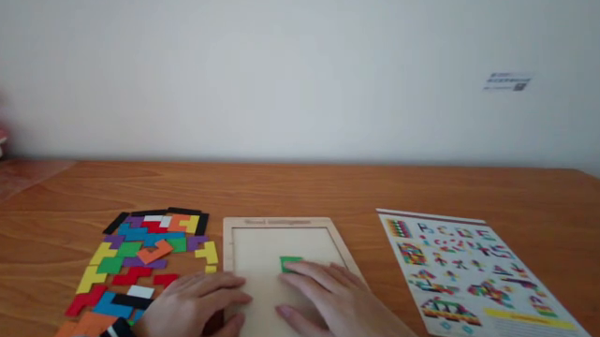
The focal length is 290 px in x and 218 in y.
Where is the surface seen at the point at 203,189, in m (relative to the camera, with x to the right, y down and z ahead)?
(-0.185, 0.055, 0.541)

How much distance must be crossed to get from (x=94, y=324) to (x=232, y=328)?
0.156 meters

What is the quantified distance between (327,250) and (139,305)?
10.38 inches

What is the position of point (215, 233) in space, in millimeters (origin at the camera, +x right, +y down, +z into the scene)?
(-134, 134, 451)

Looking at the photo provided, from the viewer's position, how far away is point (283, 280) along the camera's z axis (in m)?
0.393

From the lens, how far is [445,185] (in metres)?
0.673

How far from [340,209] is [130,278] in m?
0.360

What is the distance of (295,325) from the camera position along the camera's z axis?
344 millimetres

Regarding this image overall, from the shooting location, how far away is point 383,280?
43.9 centimetres

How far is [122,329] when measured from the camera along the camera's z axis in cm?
26.6

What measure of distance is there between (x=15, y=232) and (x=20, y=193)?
0.134 m

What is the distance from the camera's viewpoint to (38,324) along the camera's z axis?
0.938ft

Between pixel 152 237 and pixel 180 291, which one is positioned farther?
pixel 152 237

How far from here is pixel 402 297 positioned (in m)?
0.423

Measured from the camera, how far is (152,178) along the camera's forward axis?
55.0 cm

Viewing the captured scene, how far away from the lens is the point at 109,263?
1.204ft

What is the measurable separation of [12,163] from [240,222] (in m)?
0.605

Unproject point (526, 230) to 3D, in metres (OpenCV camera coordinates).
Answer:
(0.341, 0.121, 0.590)

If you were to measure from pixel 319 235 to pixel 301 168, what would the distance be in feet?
0.744
